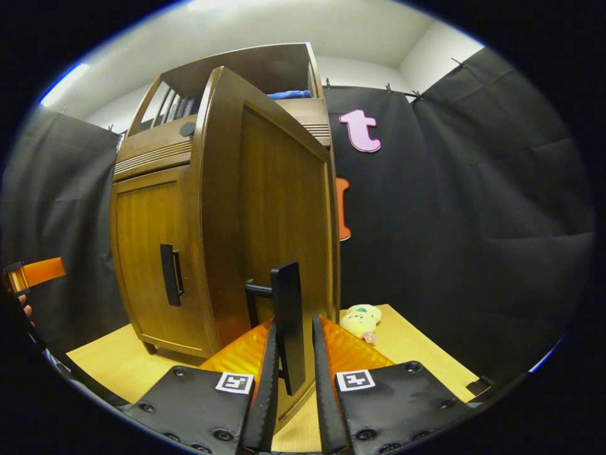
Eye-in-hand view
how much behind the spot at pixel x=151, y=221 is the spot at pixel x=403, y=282 By about 59.0 cm.
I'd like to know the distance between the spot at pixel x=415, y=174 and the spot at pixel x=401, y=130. Roughly 30.0 cm in a straight line.
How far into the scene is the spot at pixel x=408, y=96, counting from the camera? Roughly 92.9 cm from the viewpoint.
